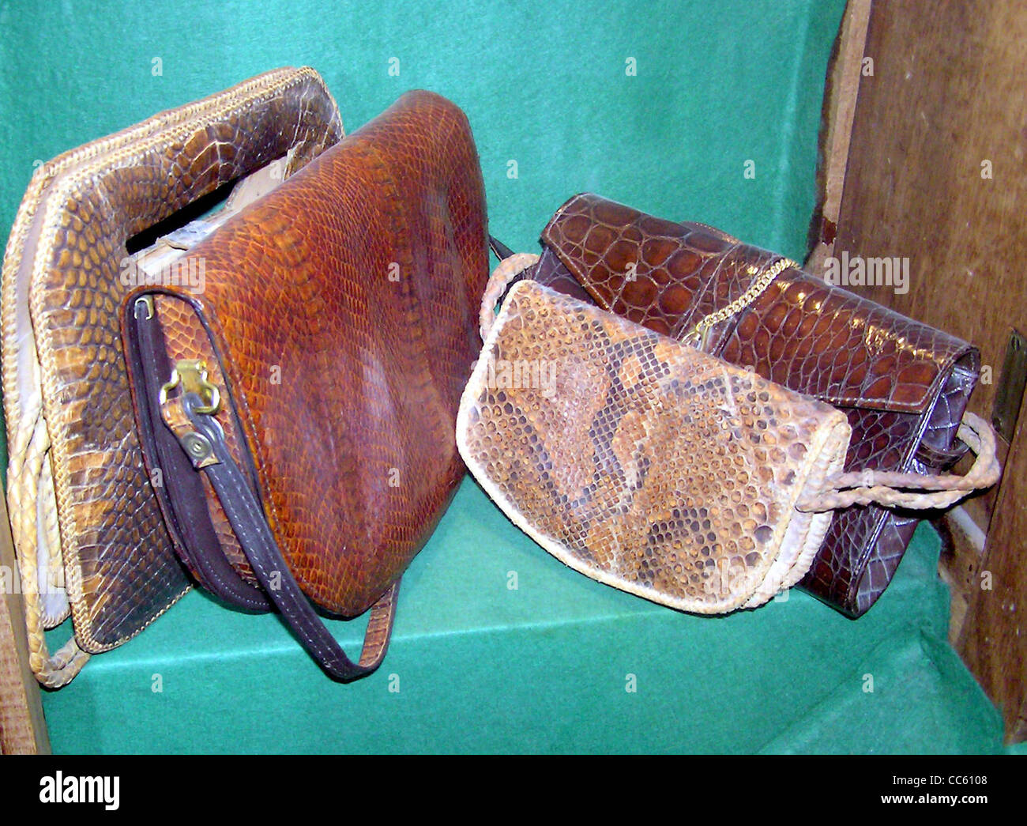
Operator: From this photo, how wide is the metal buckle on strap at (194, 386)? In mm, please.
Robot: 25 mm
Operator: Depth reading at the metal buckle on strap at (194, 386)? In mm, please.
Robot: 563 mm
